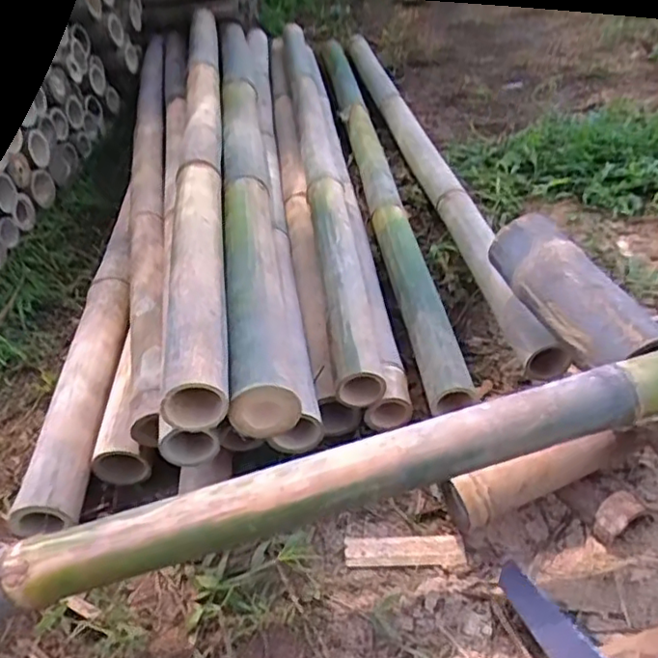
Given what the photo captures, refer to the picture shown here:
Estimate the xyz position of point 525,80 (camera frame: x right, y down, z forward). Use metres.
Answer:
(0.523, -0.662, 1.673)

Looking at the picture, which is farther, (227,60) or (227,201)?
(227,60)

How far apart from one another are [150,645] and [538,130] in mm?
1267

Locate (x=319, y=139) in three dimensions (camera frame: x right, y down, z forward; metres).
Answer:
(-0.018, -0.381, 1.261)

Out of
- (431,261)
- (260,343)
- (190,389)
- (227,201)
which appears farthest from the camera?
(431,261)

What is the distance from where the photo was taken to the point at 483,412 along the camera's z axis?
1.997 feet

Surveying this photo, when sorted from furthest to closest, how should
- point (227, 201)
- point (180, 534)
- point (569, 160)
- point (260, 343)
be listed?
point (569, 160) > point (227, 201) > point (260, 343) > point (180, 534)

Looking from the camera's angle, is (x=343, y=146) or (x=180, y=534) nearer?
(x=180, y=534)

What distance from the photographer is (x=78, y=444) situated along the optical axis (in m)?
0.795

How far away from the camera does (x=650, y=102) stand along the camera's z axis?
5.563 feet

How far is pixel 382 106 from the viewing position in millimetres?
1587

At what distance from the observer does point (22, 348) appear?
104.4 cm

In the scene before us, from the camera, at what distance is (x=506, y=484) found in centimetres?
70.7

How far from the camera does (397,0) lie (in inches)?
88.31

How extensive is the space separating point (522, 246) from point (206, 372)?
17.13 inches

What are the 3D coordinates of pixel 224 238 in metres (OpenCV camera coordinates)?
(-0.149, -0.128, 0.892)

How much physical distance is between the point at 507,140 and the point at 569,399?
0.966 meters

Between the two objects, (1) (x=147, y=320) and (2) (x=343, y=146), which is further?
(2) (x=343, y=146)

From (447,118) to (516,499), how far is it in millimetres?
1077

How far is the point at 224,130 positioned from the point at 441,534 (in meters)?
0.865

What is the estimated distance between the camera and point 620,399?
60.0 centimetres

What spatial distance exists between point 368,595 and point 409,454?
0.204m

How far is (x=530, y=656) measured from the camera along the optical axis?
2.055ft
